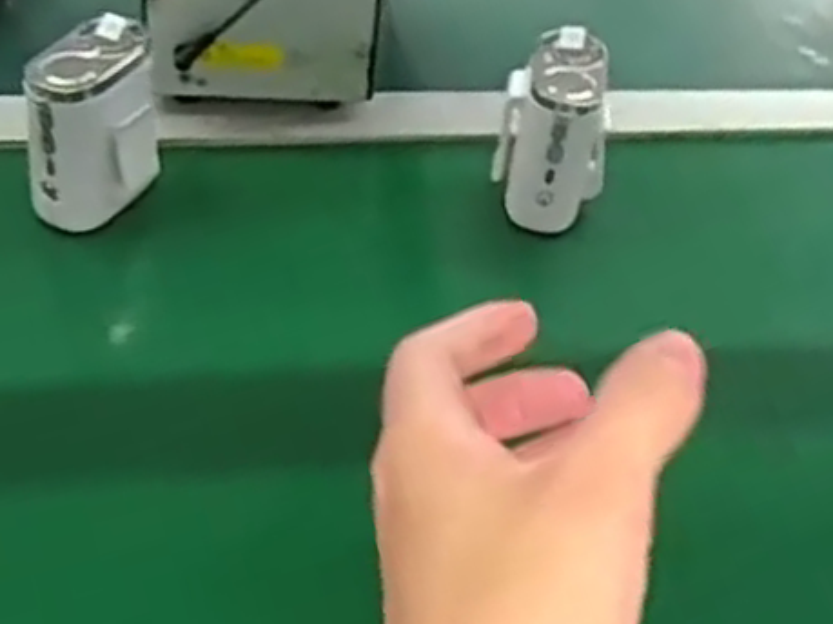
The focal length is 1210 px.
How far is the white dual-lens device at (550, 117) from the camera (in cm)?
62.1
